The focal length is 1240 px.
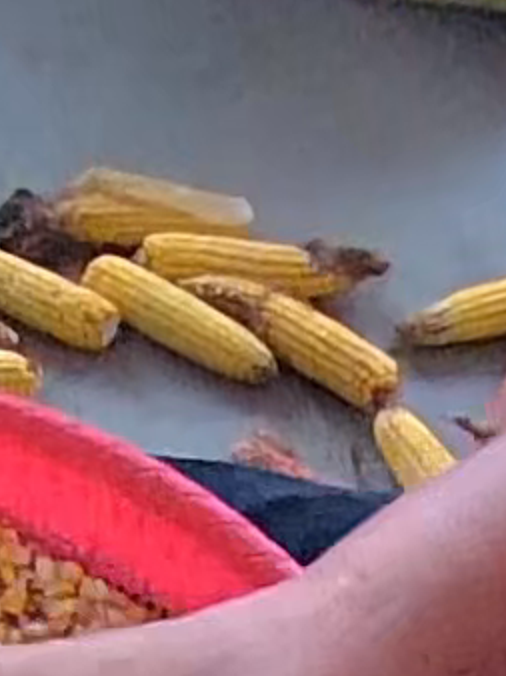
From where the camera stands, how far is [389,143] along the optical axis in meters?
1.595

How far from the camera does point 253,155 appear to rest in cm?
154.0

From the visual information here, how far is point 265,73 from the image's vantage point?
4.786 ft

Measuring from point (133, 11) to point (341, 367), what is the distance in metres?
0.566

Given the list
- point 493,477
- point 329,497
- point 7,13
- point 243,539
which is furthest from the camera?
point 7,13

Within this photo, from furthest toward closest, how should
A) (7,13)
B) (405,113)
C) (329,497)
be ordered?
1. (405,113)
2. (7,13)
3. (329,497)

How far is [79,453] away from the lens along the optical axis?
1.377 ft

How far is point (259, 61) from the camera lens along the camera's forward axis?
1.447 m

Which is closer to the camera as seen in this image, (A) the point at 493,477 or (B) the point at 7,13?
(A) the point at 493,477

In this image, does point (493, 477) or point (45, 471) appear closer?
point (493, 477)

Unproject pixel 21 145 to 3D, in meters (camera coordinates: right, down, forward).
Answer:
(-0.274, -0.226, 1.490)

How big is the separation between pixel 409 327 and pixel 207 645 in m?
0.869

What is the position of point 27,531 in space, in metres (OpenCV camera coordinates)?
(-0.080, 0.069, 0.437)

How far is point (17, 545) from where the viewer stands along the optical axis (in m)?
0.434

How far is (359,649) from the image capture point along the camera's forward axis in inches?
9.90

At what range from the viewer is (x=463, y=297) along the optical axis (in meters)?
1.111

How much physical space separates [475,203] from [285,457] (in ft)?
2.418

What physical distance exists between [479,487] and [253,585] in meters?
0.128

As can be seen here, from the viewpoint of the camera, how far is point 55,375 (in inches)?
40.57

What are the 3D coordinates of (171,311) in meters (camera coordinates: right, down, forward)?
(-0.070, -0.022, 1.065)

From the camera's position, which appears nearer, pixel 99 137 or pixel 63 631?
pixel 63 631

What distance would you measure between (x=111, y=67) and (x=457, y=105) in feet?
1.384

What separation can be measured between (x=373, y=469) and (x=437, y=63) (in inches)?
24.73
